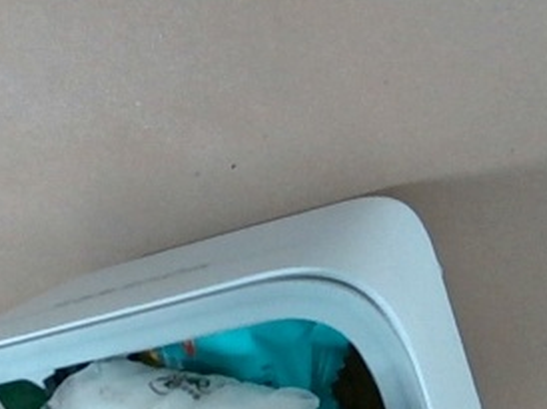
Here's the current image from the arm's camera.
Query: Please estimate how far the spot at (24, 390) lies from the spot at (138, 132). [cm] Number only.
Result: 11.2
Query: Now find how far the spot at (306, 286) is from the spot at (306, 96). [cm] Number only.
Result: 13.1
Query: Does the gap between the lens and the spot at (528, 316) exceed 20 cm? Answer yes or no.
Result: Yes.
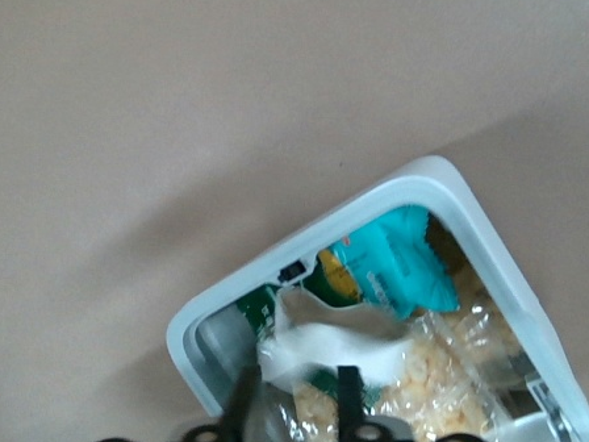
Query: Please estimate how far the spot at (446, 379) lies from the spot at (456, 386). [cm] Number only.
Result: 0.6
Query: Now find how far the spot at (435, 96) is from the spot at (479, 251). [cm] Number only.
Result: 13.7
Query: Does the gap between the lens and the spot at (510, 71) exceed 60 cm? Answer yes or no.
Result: No.
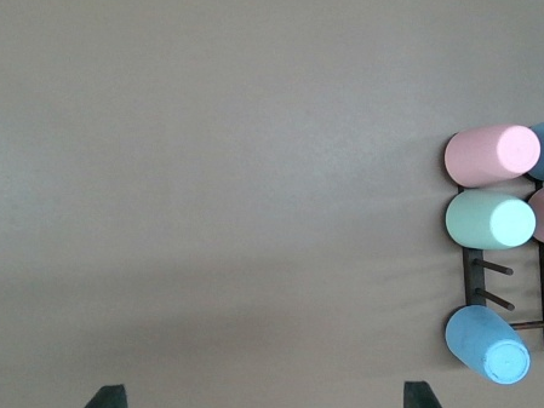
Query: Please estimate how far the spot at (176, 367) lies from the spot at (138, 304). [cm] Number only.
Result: 10.0
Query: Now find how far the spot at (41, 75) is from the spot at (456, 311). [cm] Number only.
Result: 63.8
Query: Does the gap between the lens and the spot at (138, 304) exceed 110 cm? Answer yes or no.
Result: No.
